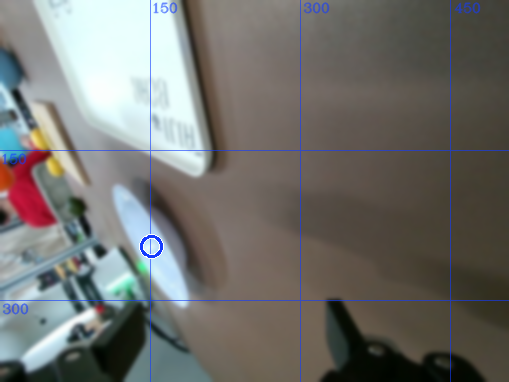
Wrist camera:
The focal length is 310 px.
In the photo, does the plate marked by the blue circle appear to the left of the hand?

yes

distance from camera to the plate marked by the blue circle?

54.9 cm

